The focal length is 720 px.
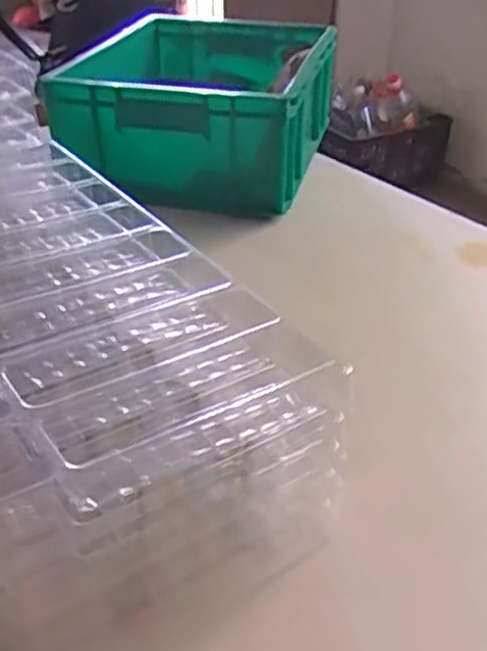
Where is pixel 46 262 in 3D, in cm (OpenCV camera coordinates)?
(-14.7, -4.7, 53.9)

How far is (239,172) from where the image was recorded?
3.017 ft

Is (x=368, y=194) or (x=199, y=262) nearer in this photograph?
(x=199, y=262)

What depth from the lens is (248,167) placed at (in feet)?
2.983

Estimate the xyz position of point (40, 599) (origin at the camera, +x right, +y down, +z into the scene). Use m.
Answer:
(-0.100, 0.134, 0.352)

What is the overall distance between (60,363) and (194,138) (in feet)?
1.669

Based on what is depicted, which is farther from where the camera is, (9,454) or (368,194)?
(368,194)

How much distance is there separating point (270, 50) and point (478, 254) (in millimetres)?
591

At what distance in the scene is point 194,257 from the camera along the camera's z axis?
518 millimetres

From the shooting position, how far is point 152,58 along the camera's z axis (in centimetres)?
125.5

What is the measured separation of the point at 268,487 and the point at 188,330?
0.394ft

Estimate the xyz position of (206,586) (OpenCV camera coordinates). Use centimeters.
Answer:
(-2.2, 15.5, 42.6)

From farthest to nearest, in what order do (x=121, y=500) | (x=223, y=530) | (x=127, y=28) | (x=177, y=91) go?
(x=127, y=28) → (x=177, y=91) → (x=223, y=530) → (x=121, y=500)

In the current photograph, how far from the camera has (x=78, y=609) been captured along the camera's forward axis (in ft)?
1.196

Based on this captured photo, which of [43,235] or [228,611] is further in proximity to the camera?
[43,235]

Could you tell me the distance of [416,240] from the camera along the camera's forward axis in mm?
837

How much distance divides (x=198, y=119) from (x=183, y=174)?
94mm

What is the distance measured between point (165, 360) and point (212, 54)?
0.923m

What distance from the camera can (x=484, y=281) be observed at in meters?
0.774

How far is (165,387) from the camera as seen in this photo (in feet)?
1.436

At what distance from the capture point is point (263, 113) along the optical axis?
0.850m

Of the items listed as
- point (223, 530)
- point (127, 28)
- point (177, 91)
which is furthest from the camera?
point (127, 28)

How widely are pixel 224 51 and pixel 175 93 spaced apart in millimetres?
443
